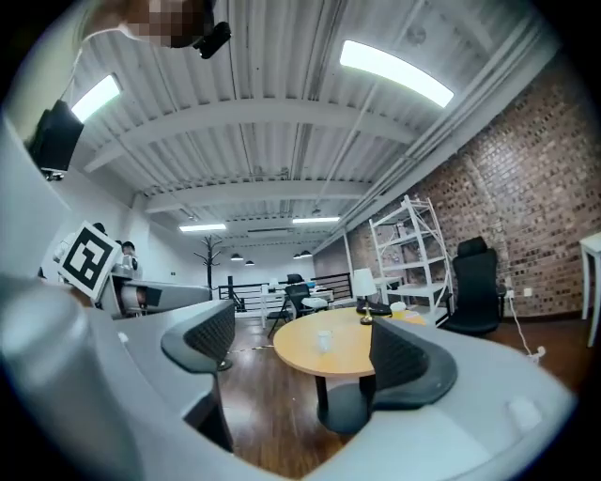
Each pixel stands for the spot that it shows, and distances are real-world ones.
distance from the spot at x=303, y=272 to the spot at x=282, y=361 is roughly 3.57 m
Taking depth into account, the spot at x=219, y=200 and the spot at x=367, y=238 are 3.69 m apart.
The estimated depth of the spot at x=282, y=361 from the camera is 1.49 m.
The extra depth of the spot at x=303, y=272 over the spot at x=236, y=207 is 1.57 m.
In this image, the depth of the spot at x=219, y=200 is roughly 2.43 m.
The spot at x=367, y=238 is at a depth of 3.71 m.
